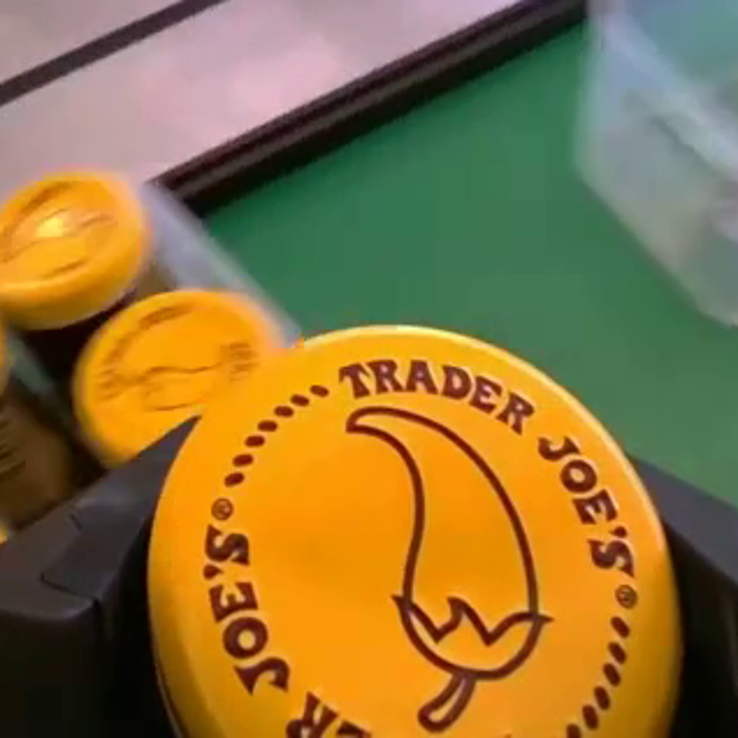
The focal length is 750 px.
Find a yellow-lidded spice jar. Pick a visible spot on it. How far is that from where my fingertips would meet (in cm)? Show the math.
Where the fingertips would meet: at (362, 460), depth ≈ 11.0 cm
Yellow-lidded spice jar: at (189, 339), depth ≈ 18.9 cm
Forward = object depth - fingertip depth = 18.9 - 11.0 = 7.9 cm
Right of the fingertips ≈ -3.6 cm
Down from the fingertips ≈ -1.6 cm
Distance = √(forward² + right² + down²) = √(7.9² + (-3.6)² + (-1.6)²) = 8.8 cm
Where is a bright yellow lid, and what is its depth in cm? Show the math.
Pixel: (411, 574)
Edges: (154, 532), (662, 532)
Size in the image = 662 - 154 = 508 px
True size ≈ 4.7 cm
Depth = focal length × true size / size in the image = 750 × 4.7 / 508 = 6.9 cm
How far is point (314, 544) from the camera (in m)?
0.066
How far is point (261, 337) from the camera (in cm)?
18.8
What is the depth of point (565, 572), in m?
0.066
